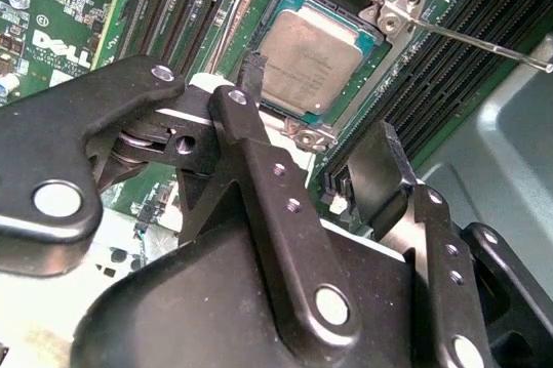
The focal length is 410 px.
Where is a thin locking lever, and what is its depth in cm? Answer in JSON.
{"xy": [488, 47], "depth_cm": 13.2}
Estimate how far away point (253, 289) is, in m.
0.066
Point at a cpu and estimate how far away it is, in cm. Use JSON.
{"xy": [309, 63], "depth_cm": 18.2}
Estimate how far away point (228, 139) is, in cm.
9.8
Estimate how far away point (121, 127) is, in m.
0.090
